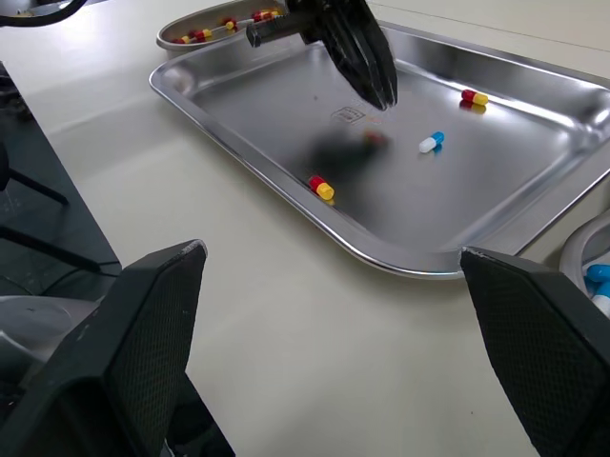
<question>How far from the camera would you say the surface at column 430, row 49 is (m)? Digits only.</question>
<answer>0.297</answer>
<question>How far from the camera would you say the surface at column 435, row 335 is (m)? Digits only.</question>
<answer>0.147</answer>
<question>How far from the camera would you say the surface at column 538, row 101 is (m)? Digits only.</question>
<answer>0.244</answer>
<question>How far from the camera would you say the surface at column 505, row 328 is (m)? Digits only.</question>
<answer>0.080</answer>
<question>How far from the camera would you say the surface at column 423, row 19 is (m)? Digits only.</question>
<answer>0.402</answer>
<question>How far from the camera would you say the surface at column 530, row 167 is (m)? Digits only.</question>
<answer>0.210</answer>
